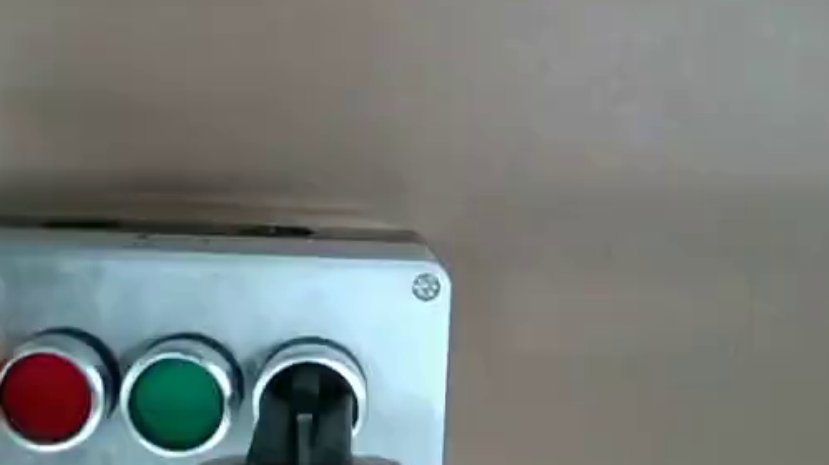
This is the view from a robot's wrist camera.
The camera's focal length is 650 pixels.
fingertips to the control box @ [132, 367] under 1.3 in?
A. No B. Yes
=> A
fingertips to the dark button @ [308, 389] under 0.84 in?
A. Yes B. No
=> A
